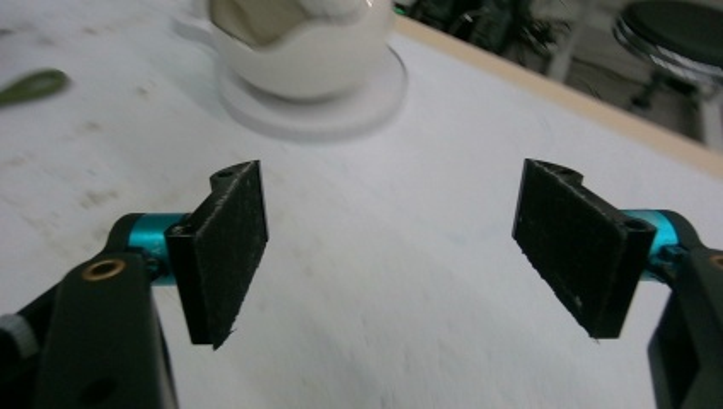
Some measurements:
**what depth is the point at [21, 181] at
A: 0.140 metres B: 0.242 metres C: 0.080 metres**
B: 0.242 metres

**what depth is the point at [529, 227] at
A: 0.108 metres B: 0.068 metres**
A: 0.108 metres

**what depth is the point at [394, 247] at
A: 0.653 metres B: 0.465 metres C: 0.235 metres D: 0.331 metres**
C: 0.235 metres

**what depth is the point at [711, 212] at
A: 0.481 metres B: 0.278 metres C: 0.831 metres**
B: 0.278 metres

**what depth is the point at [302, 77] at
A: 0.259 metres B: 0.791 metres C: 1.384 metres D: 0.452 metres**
A: 0.259 metres

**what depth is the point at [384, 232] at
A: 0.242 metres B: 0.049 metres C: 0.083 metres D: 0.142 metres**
A: 0.242 metres

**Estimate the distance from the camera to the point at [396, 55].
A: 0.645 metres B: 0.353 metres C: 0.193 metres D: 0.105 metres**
B: 0.353 metres

